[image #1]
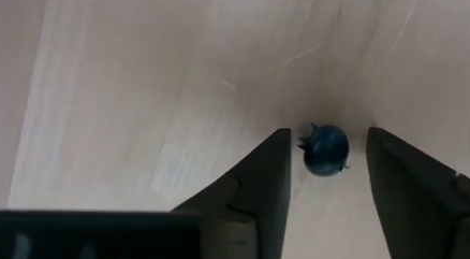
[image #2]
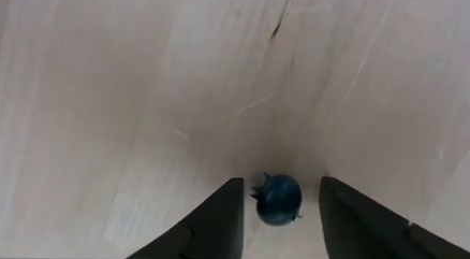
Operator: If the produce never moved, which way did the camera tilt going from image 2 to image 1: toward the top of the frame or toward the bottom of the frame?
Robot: toward the bottom of the frame
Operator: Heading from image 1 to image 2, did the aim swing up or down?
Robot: up
